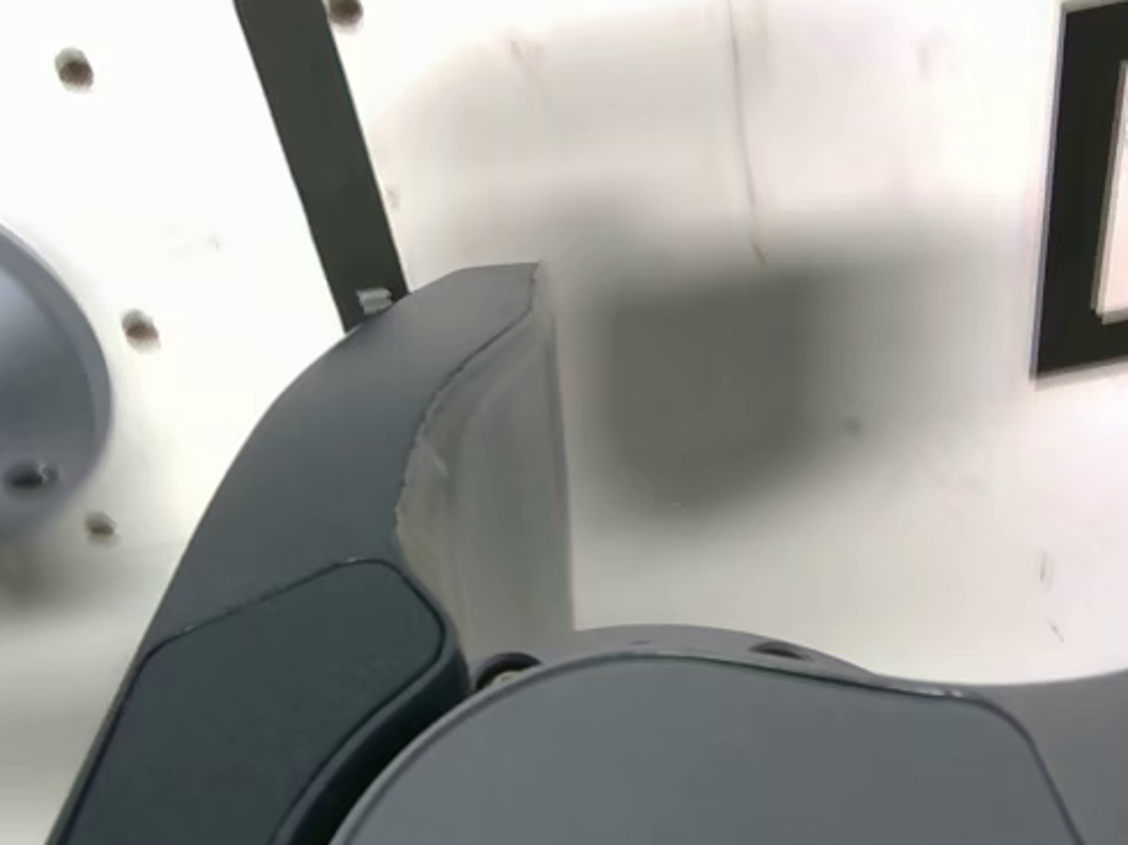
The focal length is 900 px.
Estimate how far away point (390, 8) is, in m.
0.204
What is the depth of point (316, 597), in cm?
7.2
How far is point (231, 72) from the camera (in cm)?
20.8
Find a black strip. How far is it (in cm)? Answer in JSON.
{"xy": [279, 8], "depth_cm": 20.3}
